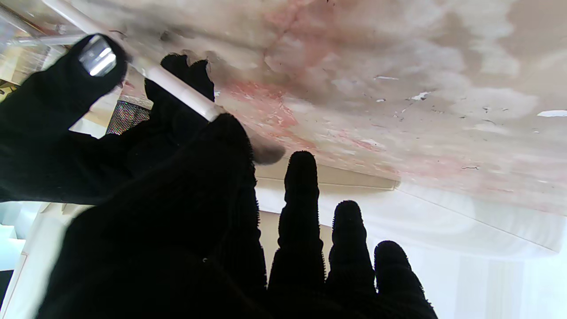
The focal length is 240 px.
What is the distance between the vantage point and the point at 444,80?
0.13 metres

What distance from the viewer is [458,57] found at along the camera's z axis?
0.365 ft

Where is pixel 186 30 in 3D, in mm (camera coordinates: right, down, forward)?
(-64, -86, 155)

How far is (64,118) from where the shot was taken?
135mm

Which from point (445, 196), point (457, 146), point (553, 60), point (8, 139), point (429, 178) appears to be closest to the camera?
point (553, 60)

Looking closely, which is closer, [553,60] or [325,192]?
[553,60]

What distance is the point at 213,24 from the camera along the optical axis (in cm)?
14.0

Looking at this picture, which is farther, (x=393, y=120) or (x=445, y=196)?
(x=445, y=196)

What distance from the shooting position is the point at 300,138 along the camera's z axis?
0.37m

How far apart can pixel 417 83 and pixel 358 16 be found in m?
0.06

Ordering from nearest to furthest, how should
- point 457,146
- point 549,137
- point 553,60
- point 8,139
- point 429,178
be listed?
point 553,60 → point 8,139 → point 549,137 → point 457,146 → point 429,178

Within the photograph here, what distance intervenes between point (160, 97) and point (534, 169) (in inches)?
13.21

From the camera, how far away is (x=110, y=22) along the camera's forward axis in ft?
0.56

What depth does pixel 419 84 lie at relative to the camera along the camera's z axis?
141 millimetres

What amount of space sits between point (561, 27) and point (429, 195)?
1.487 ft

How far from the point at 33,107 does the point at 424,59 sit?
20.4 centimetres

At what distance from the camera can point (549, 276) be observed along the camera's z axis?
15.29 inches

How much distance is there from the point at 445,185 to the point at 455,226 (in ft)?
0.33

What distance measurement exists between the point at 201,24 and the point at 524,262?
58.9 cm

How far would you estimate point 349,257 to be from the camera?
0.428ft

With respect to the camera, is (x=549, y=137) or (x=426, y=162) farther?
(x=426, y=162)

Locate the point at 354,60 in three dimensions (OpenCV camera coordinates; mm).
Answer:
(38, -58, 136)

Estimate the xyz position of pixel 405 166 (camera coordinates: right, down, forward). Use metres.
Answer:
(0.176, 0.004, 0.357)
